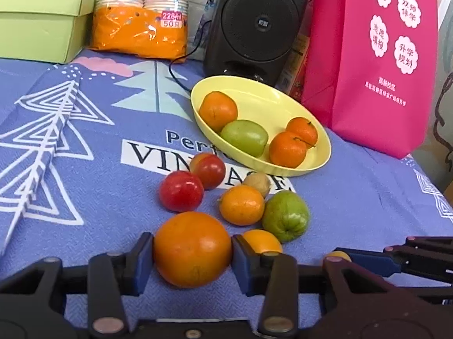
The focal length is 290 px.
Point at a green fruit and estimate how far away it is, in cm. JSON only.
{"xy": [285, 216], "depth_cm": 21.4}
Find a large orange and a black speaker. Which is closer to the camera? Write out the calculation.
Large orange: pixel (192, 248), depth ≈ 13.0 cm
Black speaker: pixel (259, 10), depth ≈ 37.6 cm
Comparison: 13.0 < 37.6
Closer: large orange
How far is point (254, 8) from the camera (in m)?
0.376
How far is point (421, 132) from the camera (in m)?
0.466
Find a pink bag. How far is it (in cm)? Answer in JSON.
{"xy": [376, 30], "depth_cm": 38.4}
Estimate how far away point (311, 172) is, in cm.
32.6
